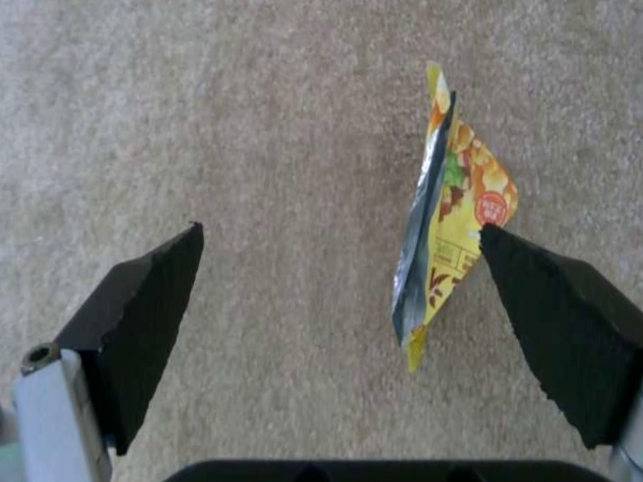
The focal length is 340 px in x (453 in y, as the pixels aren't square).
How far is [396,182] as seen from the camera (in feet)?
0.666

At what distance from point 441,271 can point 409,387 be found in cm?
5.2

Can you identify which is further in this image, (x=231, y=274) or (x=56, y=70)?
(x=56, y=70)

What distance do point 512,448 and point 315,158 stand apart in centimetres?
16.4

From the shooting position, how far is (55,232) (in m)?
0.241

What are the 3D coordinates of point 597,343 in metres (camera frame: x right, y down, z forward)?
(0.063, 0.018, 0.078)

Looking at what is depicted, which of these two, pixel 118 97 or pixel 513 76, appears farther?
pixel 118 97

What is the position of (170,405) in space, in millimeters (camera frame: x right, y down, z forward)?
(-96, 78, 213)

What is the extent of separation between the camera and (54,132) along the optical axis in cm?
25.0

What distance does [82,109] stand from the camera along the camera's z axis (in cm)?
24.8

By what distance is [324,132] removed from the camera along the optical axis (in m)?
0.214

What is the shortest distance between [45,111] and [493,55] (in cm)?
31.8

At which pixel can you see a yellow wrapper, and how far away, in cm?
[449,217], 18.5 cm

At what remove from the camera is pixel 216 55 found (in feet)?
0.765

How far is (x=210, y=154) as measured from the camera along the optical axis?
0.742ft

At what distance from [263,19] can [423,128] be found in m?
0.122

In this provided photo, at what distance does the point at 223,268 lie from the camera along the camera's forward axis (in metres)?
0.216

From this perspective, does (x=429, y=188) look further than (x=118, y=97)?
No
